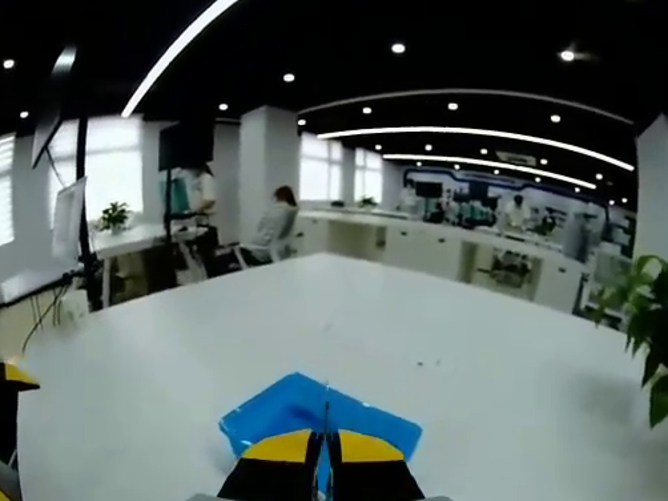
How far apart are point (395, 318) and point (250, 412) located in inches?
16.55

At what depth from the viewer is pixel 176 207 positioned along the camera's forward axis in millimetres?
1682

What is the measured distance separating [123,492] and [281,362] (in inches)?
12.30

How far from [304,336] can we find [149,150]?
4911mm

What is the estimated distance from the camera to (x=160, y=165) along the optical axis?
1.758m

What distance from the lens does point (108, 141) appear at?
3.197 m

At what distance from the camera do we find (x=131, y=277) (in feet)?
7.756

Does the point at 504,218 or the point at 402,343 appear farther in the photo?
the point at 504,218

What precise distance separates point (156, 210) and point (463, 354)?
4992 mm

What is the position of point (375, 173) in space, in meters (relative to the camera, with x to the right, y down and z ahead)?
(0.964, -1.800, 6.299)

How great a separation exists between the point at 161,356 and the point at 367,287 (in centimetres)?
57.4

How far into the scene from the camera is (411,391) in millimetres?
356

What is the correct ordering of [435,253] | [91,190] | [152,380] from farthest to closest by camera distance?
[91,190] → [435,253] → [152,380]

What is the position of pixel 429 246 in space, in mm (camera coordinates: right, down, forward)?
(926, -57, 2643)

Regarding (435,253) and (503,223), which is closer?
(435,253)

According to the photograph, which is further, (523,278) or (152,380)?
(523,278)

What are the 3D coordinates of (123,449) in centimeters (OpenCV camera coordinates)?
(-24.2, 21.5, 18.9)

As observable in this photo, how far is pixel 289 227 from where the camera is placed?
94.86 inches

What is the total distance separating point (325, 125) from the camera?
5.558 m

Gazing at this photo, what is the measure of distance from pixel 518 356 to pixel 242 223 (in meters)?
4.700

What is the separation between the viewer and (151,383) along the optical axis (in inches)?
12.57

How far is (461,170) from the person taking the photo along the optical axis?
5.545 m

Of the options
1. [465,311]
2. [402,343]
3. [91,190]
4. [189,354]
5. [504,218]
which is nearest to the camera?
[189,354]
